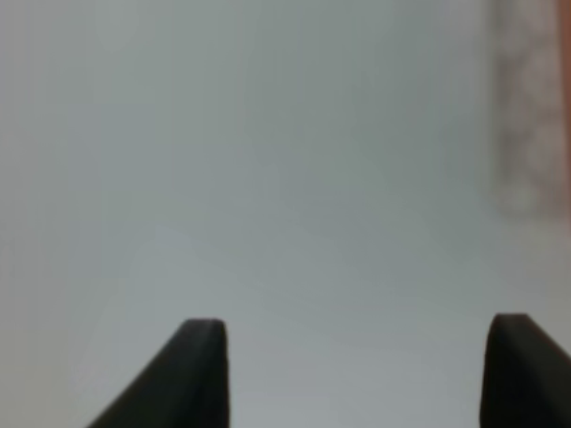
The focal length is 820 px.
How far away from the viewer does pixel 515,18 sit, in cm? 40.8 centimetres
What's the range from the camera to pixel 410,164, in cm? 39.7 centimetres
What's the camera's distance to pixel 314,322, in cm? 38.5 centimetres
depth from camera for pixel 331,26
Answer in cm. 40.8 centimetres
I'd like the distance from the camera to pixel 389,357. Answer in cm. 38.2 centimetres
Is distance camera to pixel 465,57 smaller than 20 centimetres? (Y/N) N
